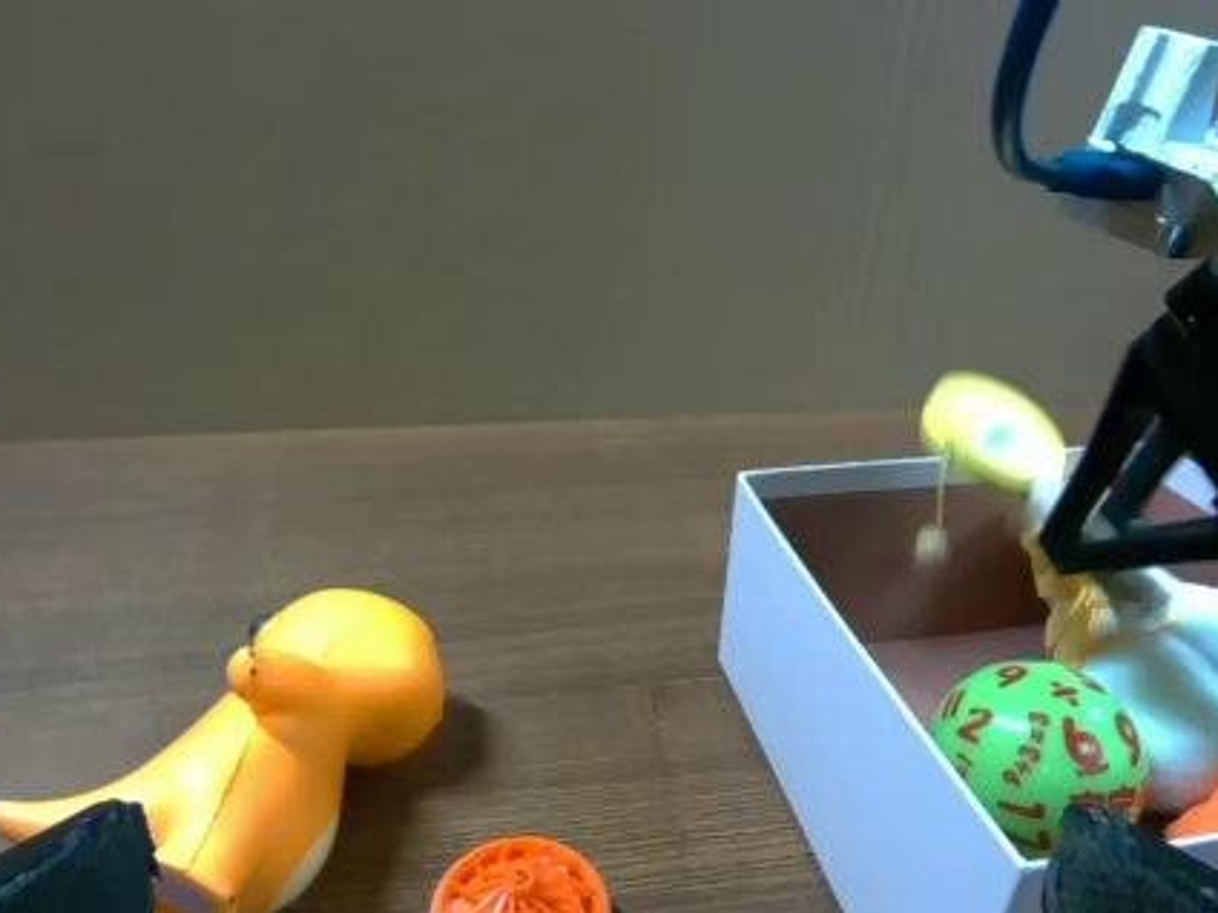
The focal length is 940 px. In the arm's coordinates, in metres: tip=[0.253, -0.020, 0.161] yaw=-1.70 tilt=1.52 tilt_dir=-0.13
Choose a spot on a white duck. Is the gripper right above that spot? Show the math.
White duck: at (1207, 661)
Where the gripper would land: below the image
Offset right in the image ≈ 0.201 m
Offset up in the image ≈ 0.176 m
Image right, in the arm's axes = (cos(yaw), sin(yaw)) = (cos(-1.70), sin(-1.70)) = (-0.129, -0.992)
Image up, in the arm's axes = (-sin(yaw), cos(yaw)) = (0.992, -0.129)
Move = offset right × image right + offset up × image up = 0.201 × (-0.129, -0.992) + 0.176 × (0.992, -0.129) = (0.149, -0.222) m
New position = tip + move = (0.253, -0.020) + (0.149, -0.222) = (0.402, -0.242) m
Length of the move = √(0.149² + (-0.222)²) = 0.267 m
Lined up (within 0.02 m)? 0.267 ≥ 0.02, so no
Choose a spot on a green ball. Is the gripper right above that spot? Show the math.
Green ball: at (1035, 730)
Where the gripper would land: below the image
Offset right in the image ≈ 0.134 m
Offset up in the image ≈ 0.149 m
Image right, in the arm's axes = (cos(yaw), sin(yaw)) = (cos(-1.70), sin(-1.70)) = (-0.129, -0.992)
Image up, in the arm's axes = (-sin(yaw), cos(yaw)) = (0.992, -0.129)
Move = offset right × image right + offset up × image up = 0.134 × (-0.129, -0.992) + 0.149 × (0.992, -0.129) = (0.131, -0.152) m
New position = tip + move = (0.253, -0.020) + (0.131, -0.152) = (0.384, -0.172) m
Length of the move = √(0.131² + (-0.152)²) = 0.201 m
Lined up (within 0.02 m)? 0.201 ≥ 0.02, so no
